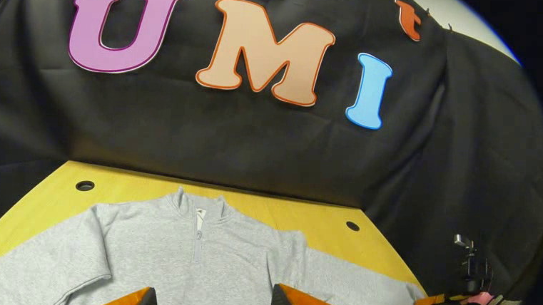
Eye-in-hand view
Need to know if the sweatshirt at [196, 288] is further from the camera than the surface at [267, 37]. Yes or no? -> no
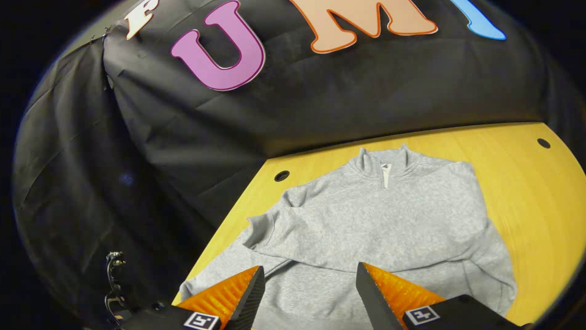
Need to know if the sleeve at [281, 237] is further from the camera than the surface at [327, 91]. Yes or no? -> no
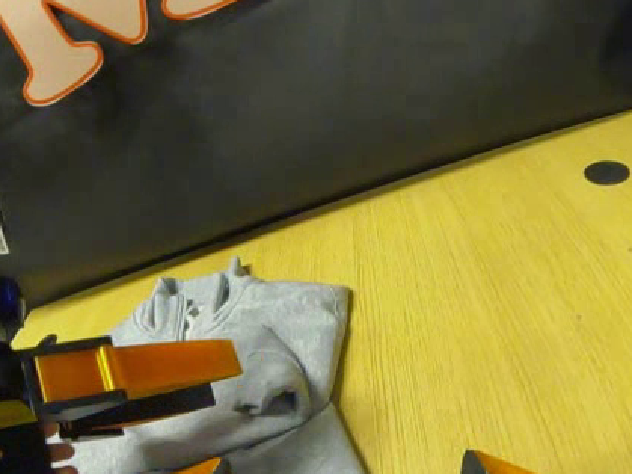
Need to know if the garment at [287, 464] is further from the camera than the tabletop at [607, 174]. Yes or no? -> no
